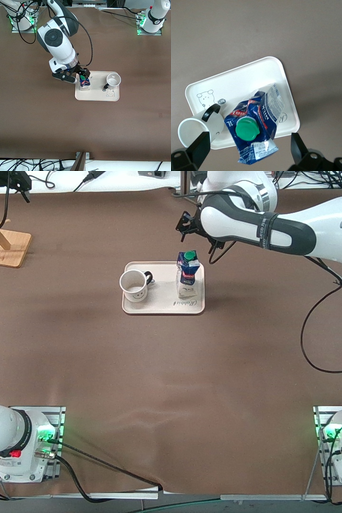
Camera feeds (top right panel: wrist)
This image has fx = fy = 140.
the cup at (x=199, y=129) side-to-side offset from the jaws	left 168 mm
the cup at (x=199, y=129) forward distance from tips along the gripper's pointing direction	235 mm
